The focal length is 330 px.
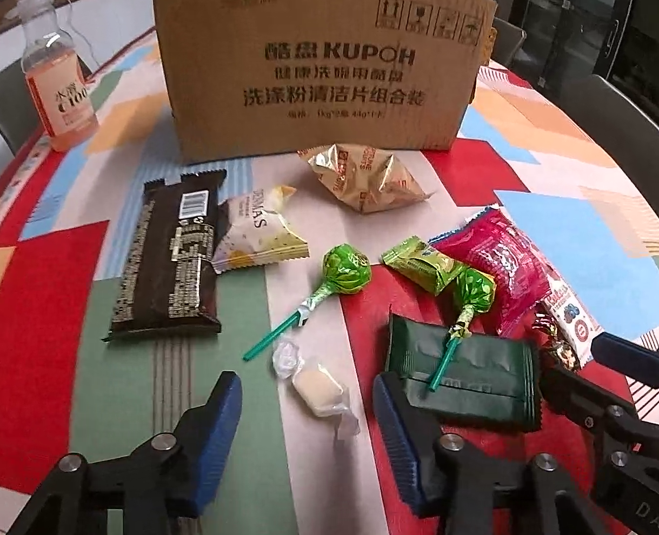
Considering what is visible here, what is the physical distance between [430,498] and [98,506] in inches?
3.18

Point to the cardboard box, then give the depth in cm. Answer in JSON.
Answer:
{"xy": [322, 63], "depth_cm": 19.5}

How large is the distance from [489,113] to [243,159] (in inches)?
13.01

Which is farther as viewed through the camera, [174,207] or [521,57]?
[521,57]

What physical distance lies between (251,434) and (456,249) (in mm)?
146

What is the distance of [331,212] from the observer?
217mm

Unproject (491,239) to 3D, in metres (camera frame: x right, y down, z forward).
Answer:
(0.094, -0.018, 0.178)

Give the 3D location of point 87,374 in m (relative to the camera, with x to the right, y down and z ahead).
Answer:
(-0.126, 0.054, 0.134)

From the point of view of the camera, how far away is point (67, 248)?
0.183 m

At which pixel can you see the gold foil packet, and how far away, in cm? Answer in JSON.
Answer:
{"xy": [365, 178], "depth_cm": 20.2}

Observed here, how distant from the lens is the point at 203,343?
15.4cm

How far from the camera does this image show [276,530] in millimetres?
104

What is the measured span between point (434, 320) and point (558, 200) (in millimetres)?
214

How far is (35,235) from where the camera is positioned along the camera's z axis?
0.620ft

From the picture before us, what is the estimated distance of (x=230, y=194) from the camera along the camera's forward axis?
222mm

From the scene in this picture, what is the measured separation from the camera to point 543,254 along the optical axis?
0.216 m

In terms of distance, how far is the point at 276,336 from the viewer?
0.158 m

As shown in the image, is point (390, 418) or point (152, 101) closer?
point (390, 418)

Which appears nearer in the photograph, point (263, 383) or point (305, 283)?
point (263, 383)
